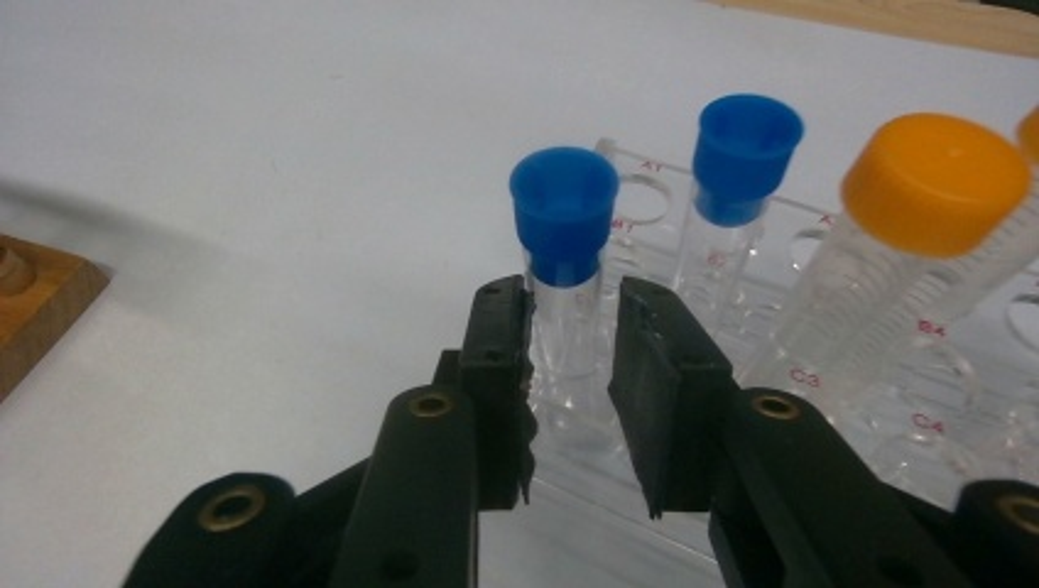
The object referred to as the blue cap @ 564,182 is roughly 20 millimetres long.
The estimated width of the blue cap @ 564,182 is 13 millimetres.
